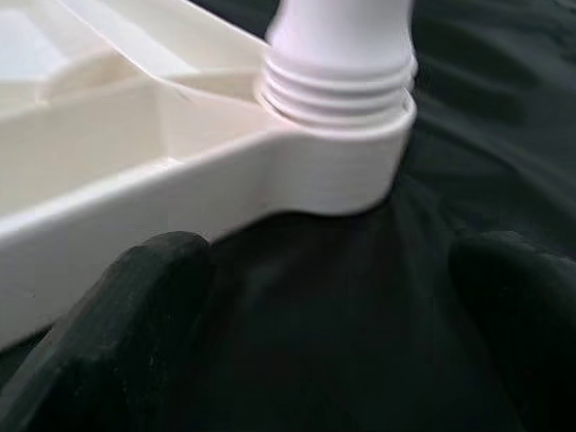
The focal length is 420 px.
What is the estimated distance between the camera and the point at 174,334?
0.262ft

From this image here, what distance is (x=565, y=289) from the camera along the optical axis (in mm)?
66

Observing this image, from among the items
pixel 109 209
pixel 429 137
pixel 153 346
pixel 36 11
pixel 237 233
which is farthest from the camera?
pixel 36 11

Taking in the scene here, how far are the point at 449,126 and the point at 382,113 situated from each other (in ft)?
0.315

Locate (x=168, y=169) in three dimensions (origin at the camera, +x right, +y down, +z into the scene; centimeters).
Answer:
(-2.9, -1.1, 10.3)

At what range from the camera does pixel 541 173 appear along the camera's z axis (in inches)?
6.78

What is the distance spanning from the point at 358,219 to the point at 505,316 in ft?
0.225

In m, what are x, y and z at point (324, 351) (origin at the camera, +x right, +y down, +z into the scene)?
(0.009, 0.034, 0.106)

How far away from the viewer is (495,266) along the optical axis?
0.083 m

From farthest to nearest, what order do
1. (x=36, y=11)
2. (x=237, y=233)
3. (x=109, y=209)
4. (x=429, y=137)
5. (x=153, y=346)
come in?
(x=36, y=11)
(x=429, y=137)
(x=237, y=233)
(x=109, y=209)
(x=153, y=346)

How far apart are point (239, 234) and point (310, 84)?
5.2 cm

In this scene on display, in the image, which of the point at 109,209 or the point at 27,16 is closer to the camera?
the point at 109,209

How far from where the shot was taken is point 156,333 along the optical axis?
0.071 metres

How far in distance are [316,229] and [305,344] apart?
1.67 inches

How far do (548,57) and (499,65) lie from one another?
0.054m

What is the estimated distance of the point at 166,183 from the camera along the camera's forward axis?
0.337 feet

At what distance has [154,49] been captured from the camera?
228mm

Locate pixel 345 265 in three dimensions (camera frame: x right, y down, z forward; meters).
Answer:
(0.018, 0.015, 0.127)

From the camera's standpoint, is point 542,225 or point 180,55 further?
point 180,55

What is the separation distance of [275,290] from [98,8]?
250 mm

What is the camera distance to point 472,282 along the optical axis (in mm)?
91

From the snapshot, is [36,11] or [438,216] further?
[36,11]

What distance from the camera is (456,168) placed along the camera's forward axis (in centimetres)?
17.1
